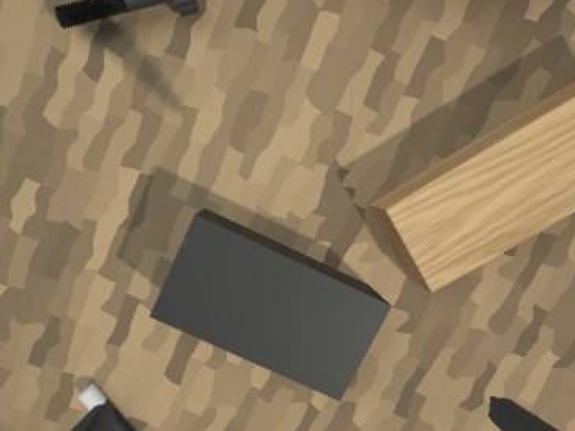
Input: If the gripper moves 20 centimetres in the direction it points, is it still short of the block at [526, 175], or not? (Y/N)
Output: N
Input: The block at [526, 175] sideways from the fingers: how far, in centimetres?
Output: 11.1 centimetres to the right
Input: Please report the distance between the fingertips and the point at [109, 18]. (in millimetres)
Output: 214 millimetres
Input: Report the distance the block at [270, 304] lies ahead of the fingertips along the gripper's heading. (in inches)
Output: 4.4 inches
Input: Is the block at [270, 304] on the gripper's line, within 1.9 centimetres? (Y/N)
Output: Y
